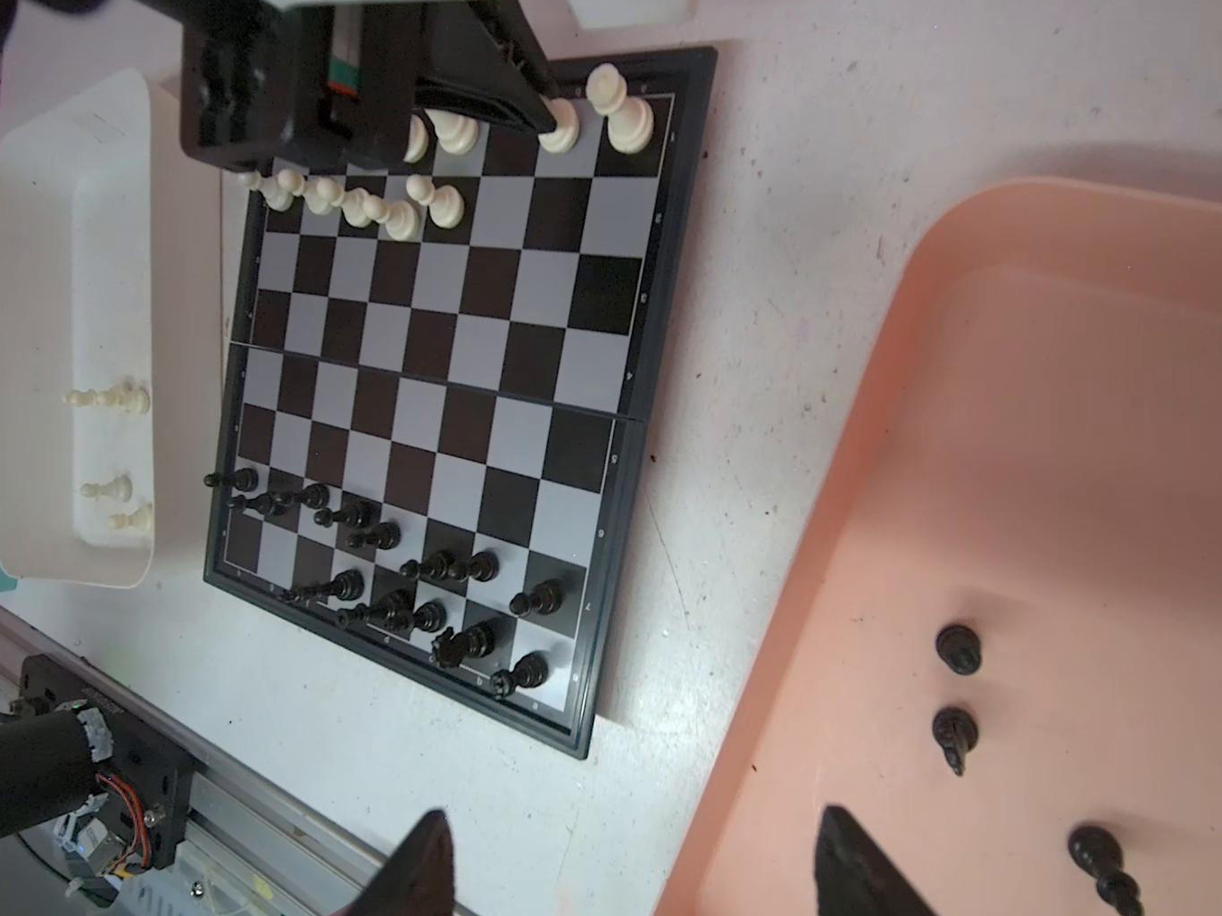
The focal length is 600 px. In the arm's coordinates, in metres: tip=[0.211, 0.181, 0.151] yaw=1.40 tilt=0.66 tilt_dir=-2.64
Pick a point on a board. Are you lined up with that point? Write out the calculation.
Board: pixel (440, 377)
Spot straight below the gripper: (771, 676)
Error right in the image ≈ -0.143 m
Error up in the image ≈ 0.106 m
Image right, in the arm's axes = (cos(yaw), sin(yaw)) = (cos(1.40), sin(1.40)) = (0.170, 0.985)
Image up, in the arm's axes = (-sin(yaw), cos(yaw)) = (-0.985, 0.170)
Move = error right × image right + error up × image up = -0.143 × (0.170, 0.985) + 0.106 × (-0.985, 0.170) = (-0.129, -0.123) m
Target = tip + move = (0.211, 0.181) + (-0.129, -0.123) = (0.082, 0.058) m
Length of the move = √((-0.129)² + (-0.123)²) = 0.178 m
Lined up (within 0.02 m)? 0.178 ≥ 0.02, so no
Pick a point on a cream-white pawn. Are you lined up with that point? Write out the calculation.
Cream-white pawn: pixel (625, 112)
Spot straight below the gripper: (771, 676)
Error right in the image ≈ -0.046 m
Error up in the image ≈ 0.180 m
Image right, in the arm's axes = (cos(yaw), sin(yaw)) = (cos(1.40), sin(1.40)) = (0.170, 0.985)
Image up, in the arm's axes = (-sin(yaw), cos(yaw)) = (-0.985, 0.170)
Move = error right × image right + error up × image up = -0.046 × (0.170, 0.985) + 0.180 × (-0.985, 0.170) = (-0.185, -0.015) m
Target = tip + move = (0.211, 0.181) + (-0.185, -0.015) = (0.026, 0.166) m
Length of the move = √((-0.185)² + (-0.015)²) = 0.186 m
Lined up (within 0.02 m)? 0.186 ≥ 0.02, so no
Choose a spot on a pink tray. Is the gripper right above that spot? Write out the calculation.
Pink tray: pixel (1172, 466)
Spot straight below the gripper: (771, 676)
Error right in the image ≈ 0.110 m
Error up in the image ≈ 0.062 m
Image right, in the arm's axes = (cos(yaw), sin(yaw)) = (cos(1.40), sin(1.40)) = (0.170, 0.985)
Image up, in the arm's axes = (-sin(yaw), cos(yaw)) = (-0.985, 0.170)
Move = error right × image right + error up × image up = 0.110 × (0.170, 0.985) + 0.062 × (-0.985, 0.170) = (-0.042, 0.119) m
Target = tip + move = (0.211, 0.181) + (-0.042, 0.119) = (0.169, 0.300) m
Length of the move = √((-0.042)² + 0.119²) = 0.126 m
Lined up (within 0.02 m)? 0.126 ≥ 0.02, so no
